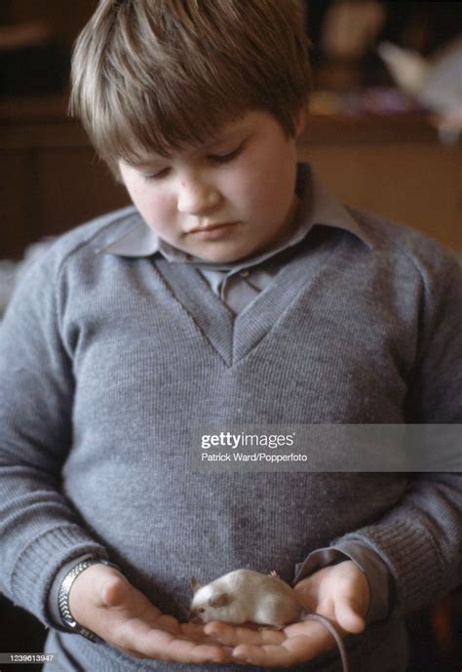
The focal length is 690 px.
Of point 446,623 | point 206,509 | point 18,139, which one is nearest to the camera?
point 206,509

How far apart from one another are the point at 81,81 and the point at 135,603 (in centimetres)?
43

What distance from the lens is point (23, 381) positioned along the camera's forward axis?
24.9 inches

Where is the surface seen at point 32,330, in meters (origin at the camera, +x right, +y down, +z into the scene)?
(-0.18, -0.01, 0.64)

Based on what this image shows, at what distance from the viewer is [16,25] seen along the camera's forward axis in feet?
3.57

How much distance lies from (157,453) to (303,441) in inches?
4.7

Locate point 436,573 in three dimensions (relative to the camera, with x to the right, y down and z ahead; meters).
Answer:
(0.17, 0.20, 0.57)

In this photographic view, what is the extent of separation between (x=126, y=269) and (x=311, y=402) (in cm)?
21

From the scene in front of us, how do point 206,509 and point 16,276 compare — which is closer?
point 206,509

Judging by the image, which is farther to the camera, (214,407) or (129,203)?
(129,203)

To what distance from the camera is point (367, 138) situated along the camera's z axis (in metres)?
1.25

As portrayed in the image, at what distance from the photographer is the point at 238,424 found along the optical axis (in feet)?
1.84

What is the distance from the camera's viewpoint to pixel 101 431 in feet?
1.95

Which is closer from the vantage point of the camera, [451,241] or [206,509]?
[206,509]

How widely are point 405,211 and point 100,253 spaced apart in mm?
809

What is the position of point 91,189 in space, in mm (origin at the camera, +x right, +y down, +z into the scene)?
(-237, -248, 1167)

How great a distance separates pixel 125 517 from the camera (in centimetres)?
57

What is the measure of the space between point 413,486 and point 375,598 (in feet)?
0.42

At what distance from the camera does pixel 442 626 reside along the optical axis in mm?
752

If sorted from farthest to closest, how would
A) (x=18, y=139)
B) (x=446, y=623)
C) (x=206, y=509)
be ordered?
1. (x=18, y=139)
2. (x=446, y=623)
3. (x=206, y=509)

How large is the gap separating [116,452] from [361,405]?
21 centimetres

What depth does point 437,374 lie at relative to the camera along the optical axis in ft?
2.03

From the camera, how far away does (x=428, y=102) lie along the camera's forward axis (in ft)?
4.01
